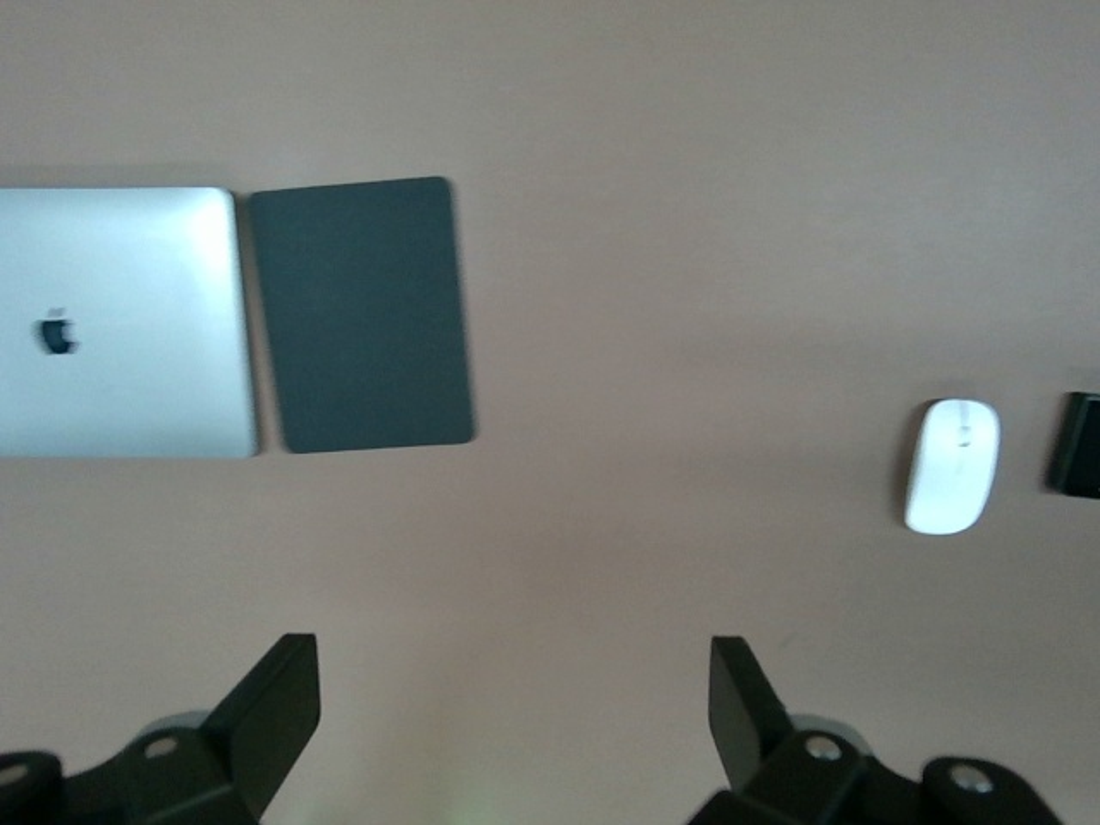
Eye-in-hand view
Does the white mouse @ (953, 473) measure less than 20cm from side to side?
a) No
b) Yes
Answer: b
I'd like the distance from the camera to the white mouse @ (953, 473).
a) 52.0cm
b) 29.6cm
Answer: a
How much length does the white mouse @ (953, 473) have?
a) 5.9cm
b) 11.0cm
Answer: b
